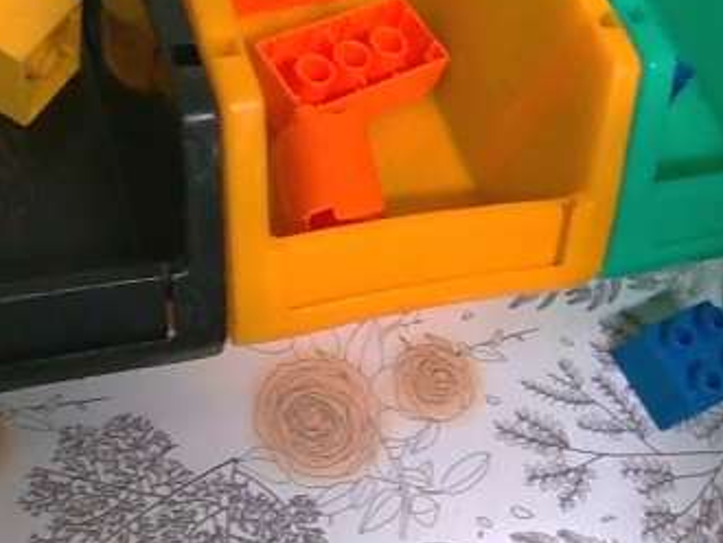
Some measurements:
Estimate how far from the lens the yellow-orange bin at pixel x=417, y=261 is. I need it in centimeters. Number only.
25

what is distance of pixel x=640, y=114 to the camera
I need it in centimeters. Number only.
26

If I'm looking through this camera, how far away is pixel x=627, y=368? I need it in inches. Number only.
12

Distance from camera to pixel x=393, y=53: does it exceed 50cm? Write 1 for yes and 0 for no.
0

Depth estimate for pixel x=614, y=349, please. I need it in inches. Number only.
12

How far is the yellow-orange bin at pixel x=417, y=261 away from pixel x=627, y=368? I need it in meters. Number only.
0.10

